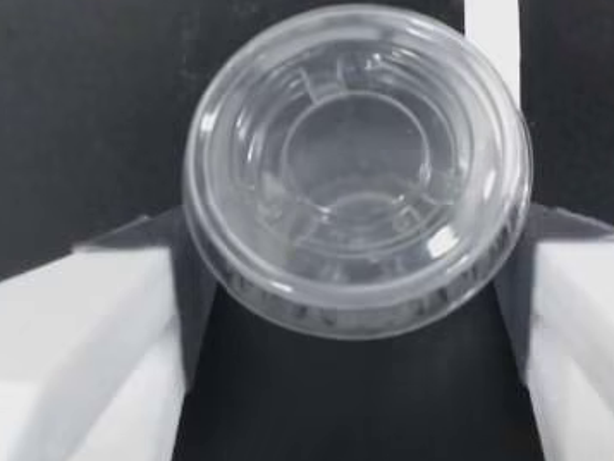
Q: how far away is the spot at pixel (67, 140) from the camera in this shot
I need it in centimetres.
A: ~18.1 cm
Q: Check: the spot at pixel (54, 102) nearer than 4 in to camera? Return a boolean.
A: False
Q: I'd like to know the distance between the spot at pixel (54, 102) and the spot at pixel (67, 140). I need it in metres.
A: ~0.008 m
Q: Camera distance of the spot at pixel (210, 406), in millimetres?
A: ~158 mm
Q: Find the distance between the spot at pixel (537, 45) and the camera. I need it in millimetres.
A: ~177 mm
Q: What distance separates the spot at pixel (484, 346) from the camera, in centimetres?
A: ~15.6 cm
